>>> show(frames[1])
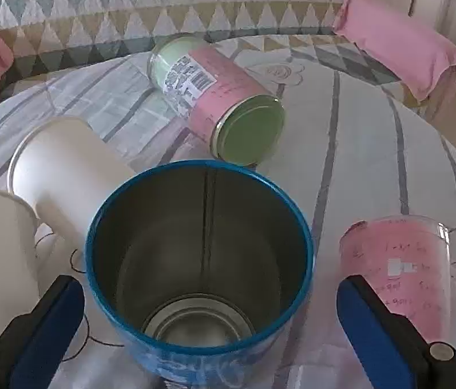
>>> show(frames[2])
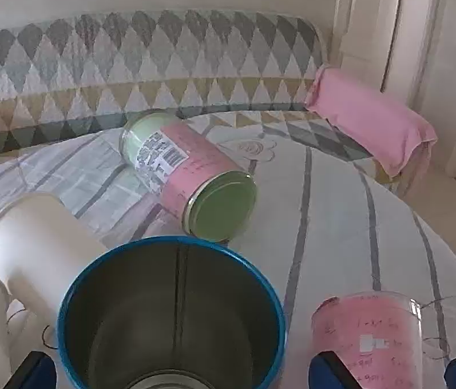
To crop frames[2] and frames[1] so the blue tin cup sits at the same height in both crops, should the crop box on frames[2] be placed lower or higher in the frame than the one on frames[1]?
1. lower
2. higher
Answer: 1.
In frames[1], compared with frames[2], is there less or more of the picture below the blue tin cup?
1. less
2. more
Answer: 2.
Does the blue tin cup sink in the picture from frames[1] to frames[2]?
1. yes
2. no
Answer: 1.
